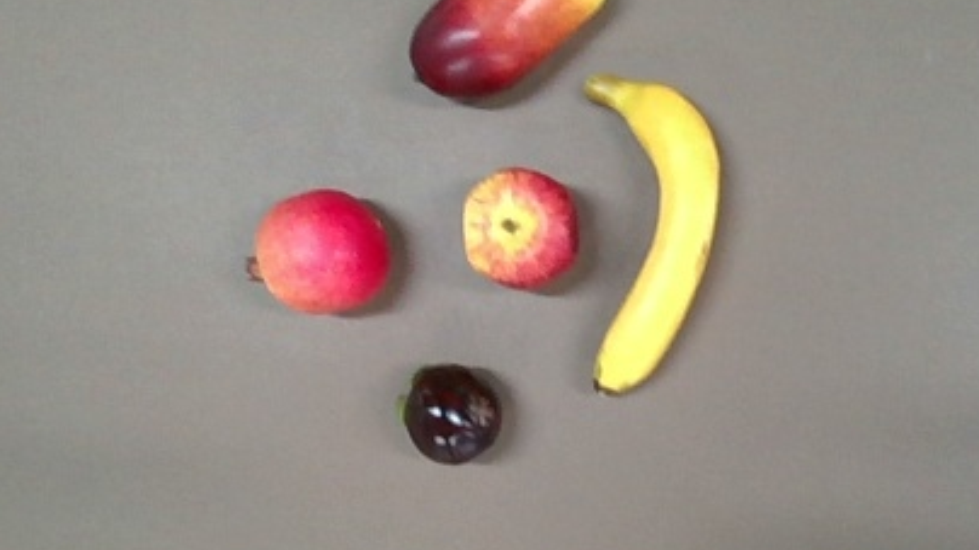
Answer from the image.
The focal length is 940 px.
If a finger tracing straight across the picture must touch the plain dark red round fruit at (451, 410) before the banana, does it start from the left or right?
Left
Taking image rows numbered from the top, is the row of the banana minus the row of the plain dark red round fruit at (451, 410) negative or positive?
Negative
Suppose the banana gets nudged to the left in the picture; would it end up more centred?
Yes
